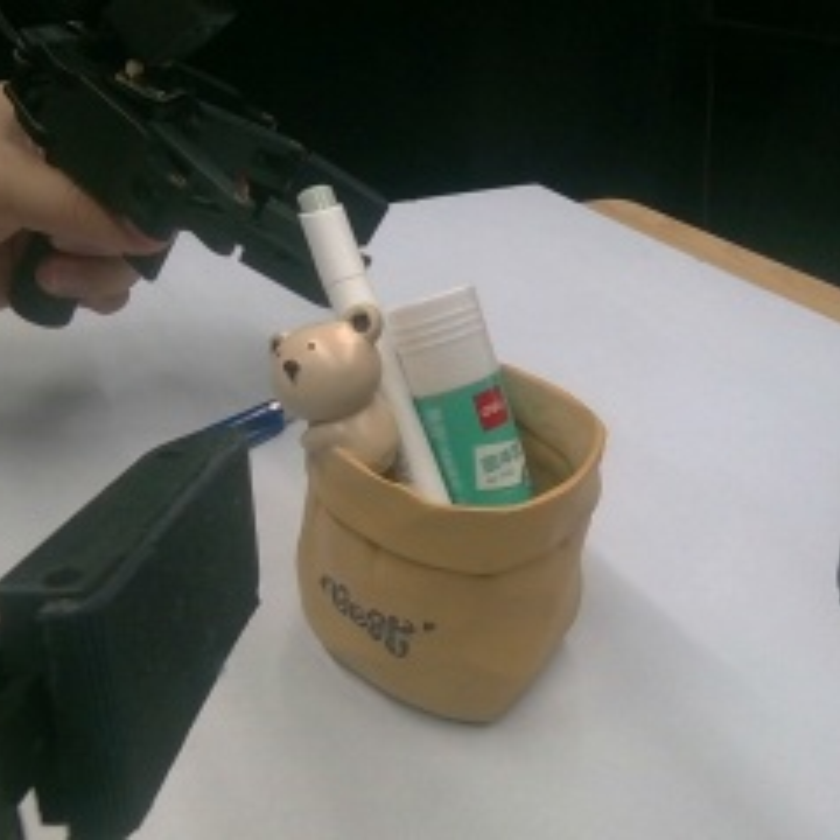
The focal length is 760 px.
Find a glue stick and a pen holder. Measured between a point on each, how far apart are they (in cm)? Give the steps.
Glue stick: pixel (442, 341), depth ≈ 20.0 cm
Pen holder: pixel (435, 582), depth ≈ 18.1 cm
Gap across the image ≈ 5.9 cm
Depth gap = 20.0 − 18.1 = 1.9 cm
Straight-line distance = √(gap across the image² + depth gap²) = √(5.9² + 1.9²) = 6.2 cm
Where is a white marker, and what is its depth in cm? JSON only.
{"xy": [323, 218], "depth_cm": 20.7}
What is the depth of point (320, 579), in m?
0.208
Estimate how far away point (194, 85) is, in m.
0.301
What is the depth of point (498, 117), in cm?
132.1
